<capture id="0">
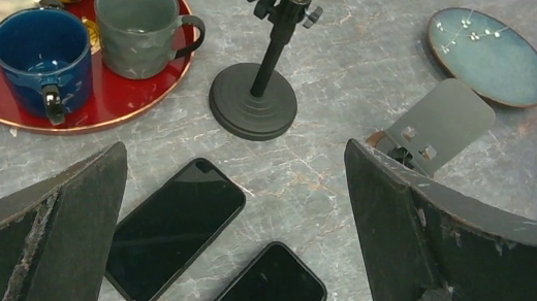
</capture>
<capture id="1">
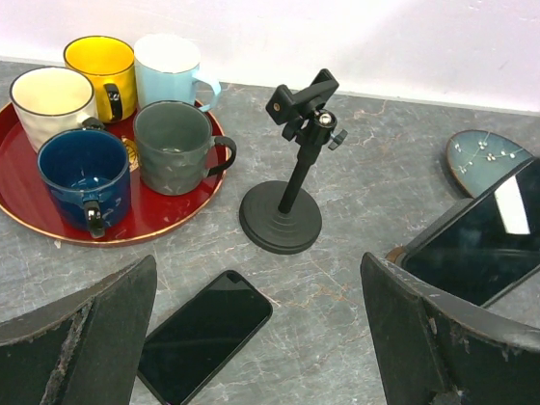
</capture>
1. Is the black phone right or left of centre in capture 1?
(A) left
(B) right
(A) left
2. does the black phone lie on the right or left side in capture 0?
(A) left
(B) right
(A) left
